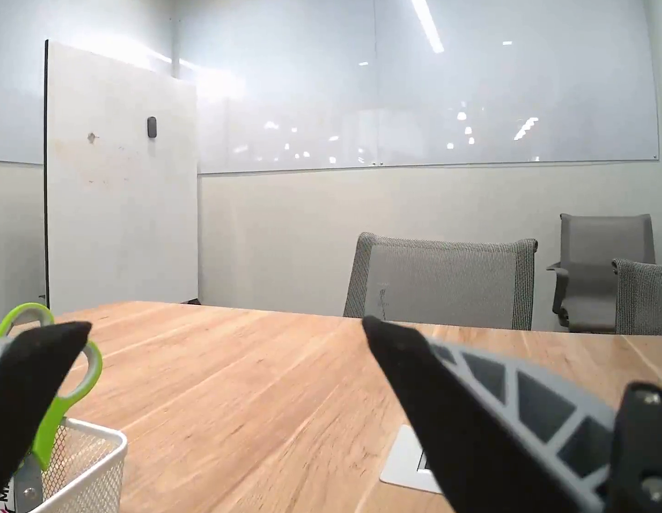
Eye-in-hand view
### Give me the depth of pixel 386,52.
2.63 meters.

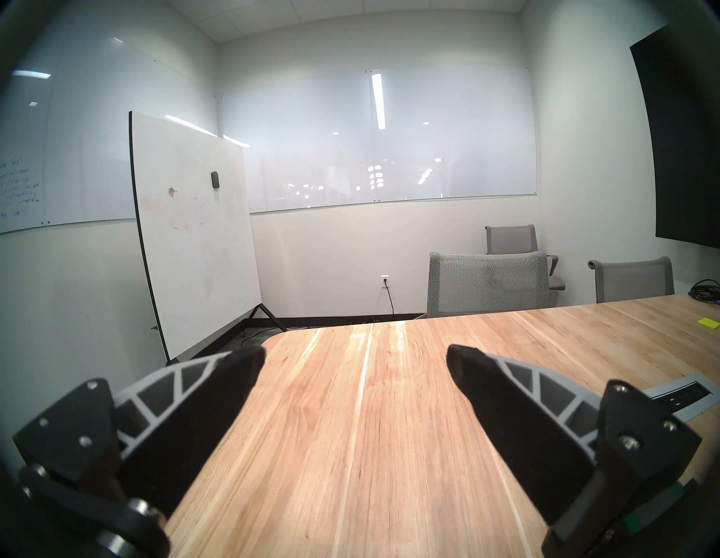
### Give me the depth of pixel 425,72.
2.22 meters.

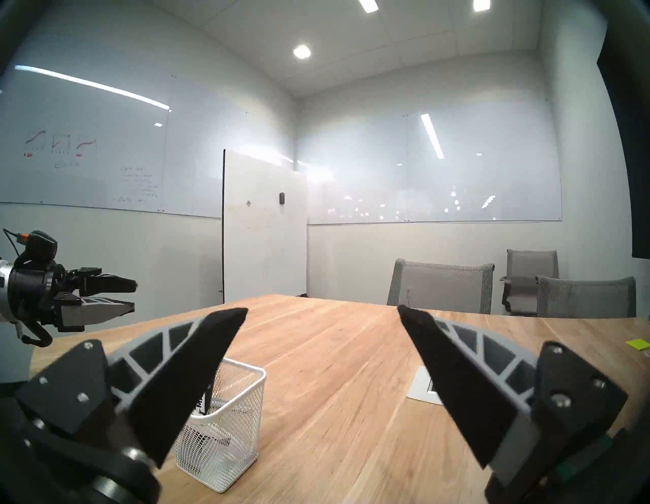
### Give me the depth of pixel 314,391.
0.40 meters.

